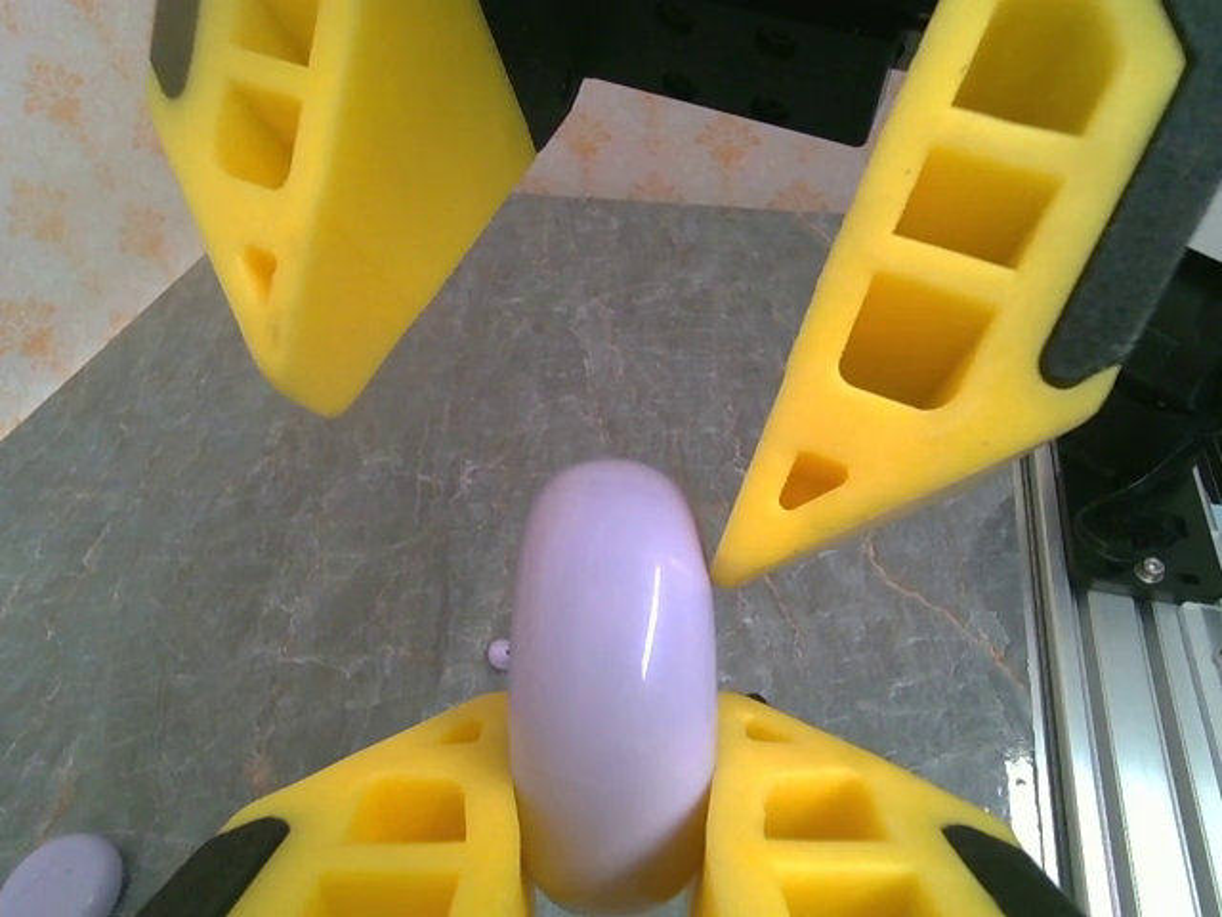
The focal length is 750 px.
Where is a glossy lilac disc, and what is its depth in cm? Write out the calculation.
Pixel: (615, 612)
Endpoints: (508, 684), (716, 684)
Span in the image = 716 - 508 = 208 px
True span ≈ 1.9 cm
Distance from the camera = focal length · true span / span in the image = 750 · 1.9 / 208 = 6.9 cm
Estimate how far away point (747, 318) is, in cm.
57.1
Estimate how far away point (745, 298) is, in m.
0.588
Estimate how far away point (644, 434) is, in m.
0.500
